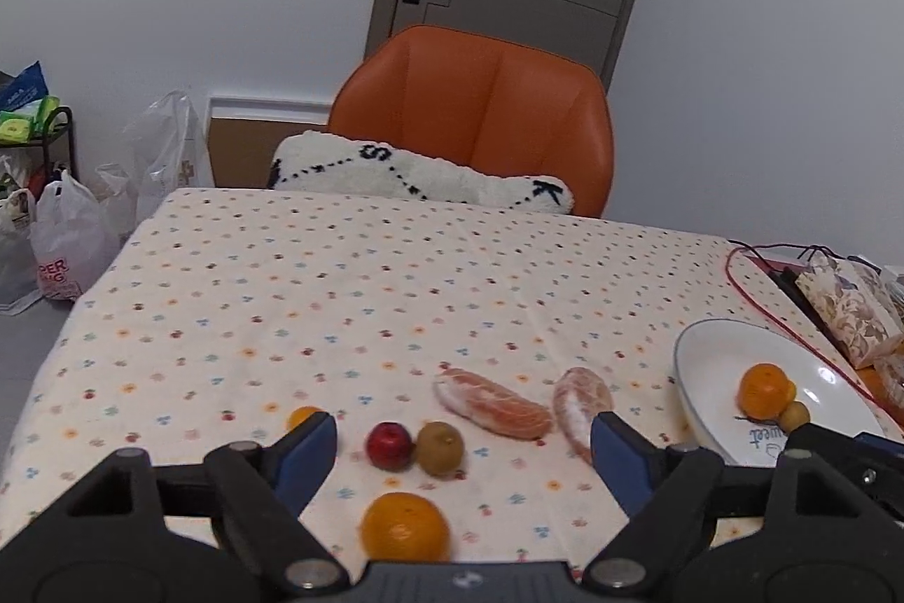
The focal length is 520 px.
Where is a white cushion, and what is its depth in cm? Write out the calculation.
Pixel: (417, 173)
Endpoints: (272, 158), (565, 183)
Size in the image = sqrt((565 - 272)^2 + (183 - 158)^2) = 294 px
Actual size: about 46.6 cm
Distance from the camera = focal length * actual size / size in the image = 520 * 46.6 / 294 = 82.4 cm
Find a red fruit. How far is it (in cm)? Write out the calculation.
Pixel: (391, 444)
Endpoints: (364, 442), (413, 450)
Size in the image = sqrt((413 - 364)^2 + (450 - 442)^2) = 50 px
Actual size: about 2.5 cm
Distance from the camera = focal length * actual size / size in the image = 520 * 2.5 / 50 = 26.0 cm
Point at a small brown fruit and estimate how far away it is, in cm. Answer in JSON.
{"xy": [795, 412], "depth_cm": 33.1}
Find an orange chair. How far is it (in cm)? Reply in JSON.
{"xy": [480, 110], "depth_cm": 86.5}
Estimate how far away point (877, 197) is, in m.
0.817
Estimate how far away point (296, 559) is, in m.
0.063
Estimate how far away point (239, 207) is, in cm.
45.8
